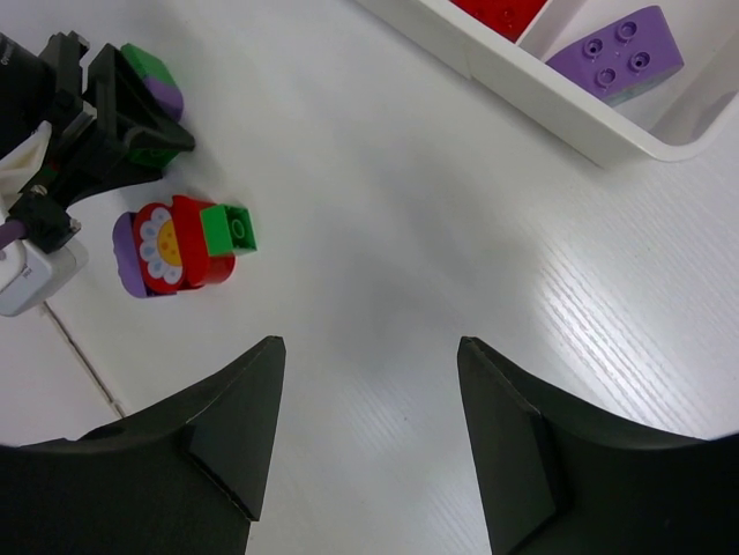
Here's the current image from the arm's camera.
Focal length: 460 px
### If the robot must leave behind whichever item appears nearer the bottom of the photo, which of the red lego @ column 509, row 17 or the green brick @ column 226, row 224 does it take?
The red lego

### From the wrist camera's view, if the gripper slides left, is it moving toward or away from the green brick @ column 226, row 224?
Toward

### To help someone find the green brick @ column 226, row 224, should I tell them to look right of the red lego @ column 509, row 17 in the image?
No

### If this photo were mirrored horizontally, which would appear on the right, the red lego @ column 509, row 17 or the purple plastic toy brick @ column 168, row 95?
The purple plastic toy brick

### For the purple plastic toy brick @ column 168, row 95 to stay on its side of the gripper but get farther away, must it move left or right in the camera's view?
Left

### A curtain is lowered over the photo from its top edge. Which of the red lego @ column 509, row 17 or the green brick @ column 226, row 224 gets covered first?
The red lego

